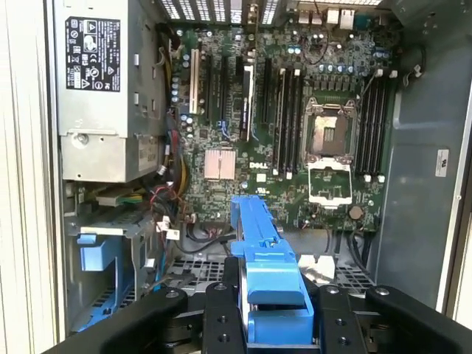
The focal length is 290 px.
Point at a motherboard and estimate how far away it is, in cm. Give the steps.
Location: (284, 108)
Edges: (177, 116), (390, 125)
Span in pixels = √((390 − 177)² + (125 − 116)²) = 213 px
Actual span ≈ 31.5 cm
Distance from the camera = focal length × actual span ÷ span in pixels = 290 × 31.5 ÷ 213 = 42.9 cm
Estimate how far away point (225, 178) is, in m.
0.441
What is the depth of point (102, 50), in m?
0.272
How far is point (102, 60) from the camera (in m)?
0.273
